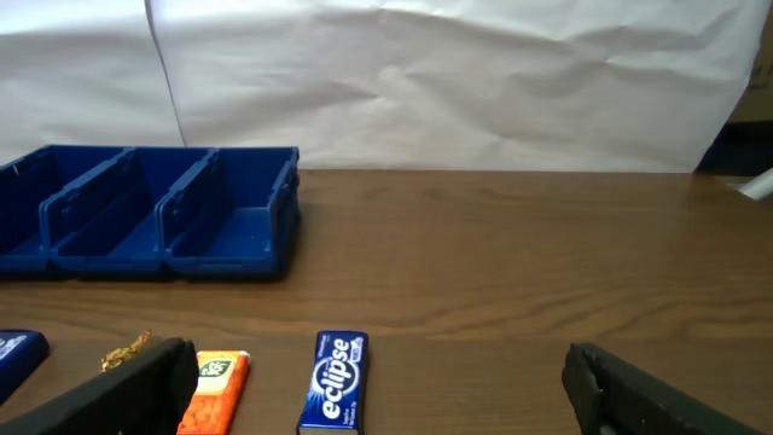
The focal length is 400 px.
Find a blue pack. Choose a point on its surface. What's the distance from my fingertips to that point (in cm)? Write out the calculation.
Where the fingertips would meet: at (385, 343), depth ≈ 9.9 cm
Blue pack: at (331, 415), depth ≈ 23.7 cm
Ahead = object depth − fingertip depth = 23.7 − 9.9 = 13.8 cm
Right of the fingertips ≈ -3.2 cm
Down from the fingertips ≈ 8.6 cm
Total distance = √(ahead² + right² + down²) = √(13.8² + (-3.2)² + 8.6²) = 16.6 cm
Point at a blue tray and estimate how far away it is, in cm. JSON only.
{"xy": [125, 212], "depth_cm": 43.3}
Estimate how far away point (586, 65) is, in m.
0.528
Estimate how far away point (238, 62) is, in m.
0.518
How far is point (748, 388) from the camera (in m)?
0.284
